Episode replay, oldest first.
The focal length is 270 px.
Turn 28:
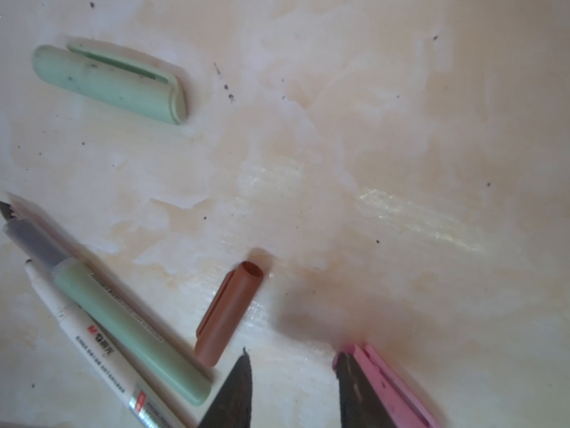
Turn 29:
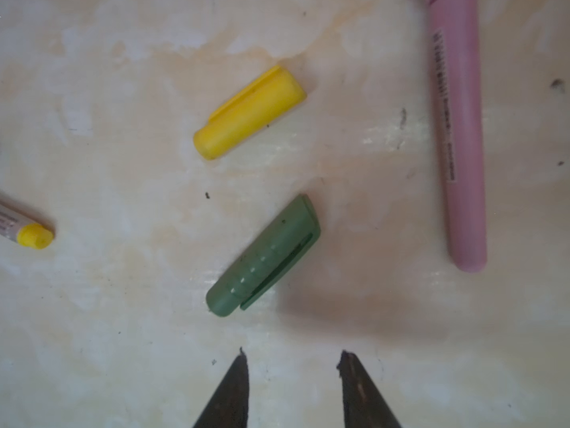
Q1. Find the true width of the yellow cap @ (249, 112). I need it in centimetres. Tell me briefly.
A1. The yellow cap @ (249, 112): about 1.5 cm.

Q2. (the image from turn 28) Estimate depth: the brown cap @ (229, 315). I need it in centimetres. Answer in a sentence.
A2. I'd estimate 10.6 cm.

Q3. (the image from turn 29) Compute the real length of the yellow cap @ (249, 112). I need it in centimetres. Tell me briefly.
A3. Approximately 4.1 cm.

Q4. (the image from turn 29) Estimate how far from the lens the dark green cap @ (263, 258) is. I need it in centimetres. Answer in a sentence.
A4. The dark green cap @ (263, 258) sits about 10.1 cm away.

